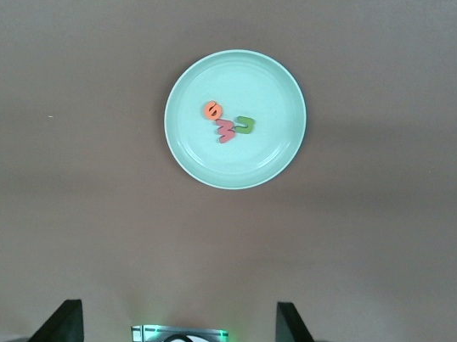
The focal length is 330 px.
- What move in the plane at right angles to the fingers makes the tool tip face the blue plate @ (x=248, y=82) head-on?
[A] right: 7 cm and up: 17 cm [B] right: 7 cm and down: 17 cm [C] left: 7 cm and up: 17 cm [D] left: 7 cm and down: 17 cm
- A
- How far ahead, along the approach direction, is the blue plate @ (x=248, y=82) from the gripper fingers?
[A] 46 cm [B] 31 cm
- B
